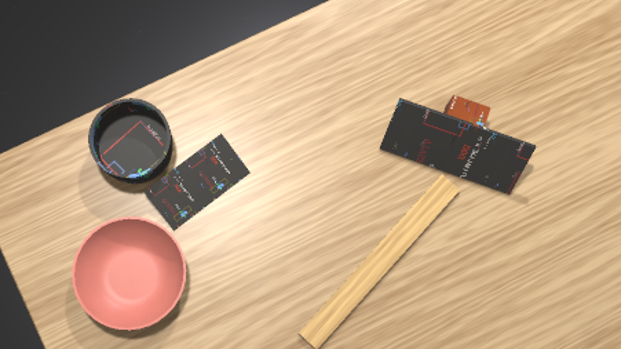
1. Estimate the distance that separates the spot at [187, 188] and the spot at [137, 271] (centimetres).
12.0 cm.
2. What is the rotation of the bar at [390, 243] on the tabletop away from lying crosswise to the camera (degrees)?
48 deg.
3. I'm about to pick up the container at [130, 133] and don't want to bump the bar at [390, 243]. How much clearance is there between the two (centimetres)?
26.0 cm.
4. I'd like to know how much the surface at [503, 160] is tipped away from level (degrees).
47 deg.
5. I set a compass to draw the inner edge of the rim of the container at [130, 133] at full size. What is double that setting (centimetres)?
9.1 cm.
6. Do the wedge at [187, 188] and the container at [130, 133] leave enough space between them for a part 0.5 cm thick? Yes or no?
Yes.
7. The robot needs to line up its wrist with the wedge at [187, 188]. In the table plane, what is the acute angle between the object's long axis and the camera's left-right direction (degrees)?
39 deg.
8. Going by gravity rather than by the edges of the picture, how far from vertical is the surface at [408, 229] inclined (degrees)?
90 deg.
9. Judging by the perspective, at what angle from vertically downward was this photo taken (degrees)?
14 deg.
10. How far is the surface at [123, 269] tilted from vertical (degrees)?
90 deg.
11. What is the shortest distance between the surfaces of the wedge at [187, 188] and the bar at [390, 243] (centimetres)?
18.0 cm.
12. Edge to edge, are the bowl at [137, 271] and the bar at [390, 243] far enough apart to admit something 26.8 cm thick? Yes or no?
No.
